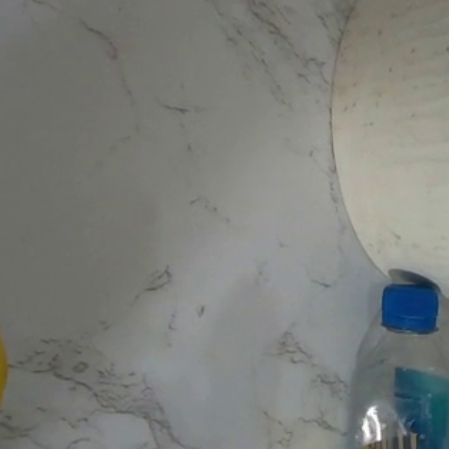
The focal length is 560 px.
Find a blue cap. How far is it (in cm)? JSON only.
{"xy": [408, 305], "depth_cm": 30.3}
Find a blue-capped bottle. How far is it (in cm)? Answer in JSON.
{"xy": [405, 393], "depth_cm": 29.3}
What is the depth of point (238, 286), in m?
0.259
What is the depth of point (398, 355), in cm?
30.4
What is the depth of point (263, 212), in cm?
27.1
